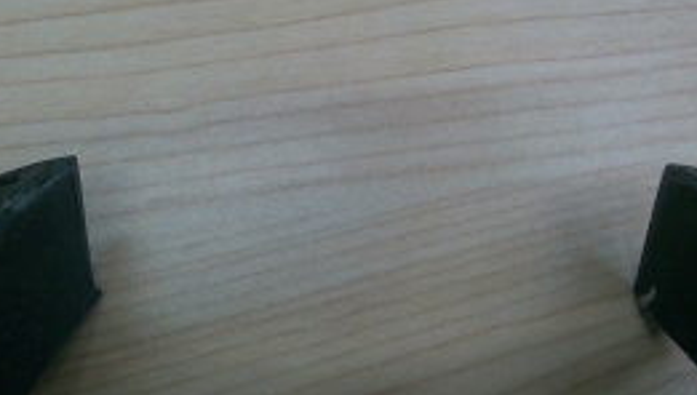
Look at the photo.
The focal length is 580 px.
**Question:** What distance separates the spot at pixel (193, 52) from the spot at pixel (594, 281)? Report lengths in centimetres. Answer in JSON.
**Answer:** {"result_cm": 8.7}

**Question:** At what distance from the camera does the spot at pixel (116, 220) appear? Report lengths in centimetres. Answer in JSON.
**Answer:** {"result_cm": 10.1}

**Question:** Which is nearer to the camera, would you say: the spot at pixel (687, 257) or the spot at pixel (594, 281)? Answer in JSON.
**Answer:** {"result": "spot at pixel (687, 257)"}

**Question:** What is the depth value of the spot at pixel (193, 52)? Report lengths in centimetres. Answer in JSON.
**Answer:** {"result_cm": 11.5}

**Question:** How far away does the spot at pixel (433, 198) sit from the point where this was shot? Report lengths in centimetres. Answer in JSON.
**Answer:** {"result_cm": 10.7}

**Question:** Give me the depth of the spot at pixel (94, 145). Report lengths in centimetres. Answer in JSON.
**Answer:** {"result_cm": 10.6}

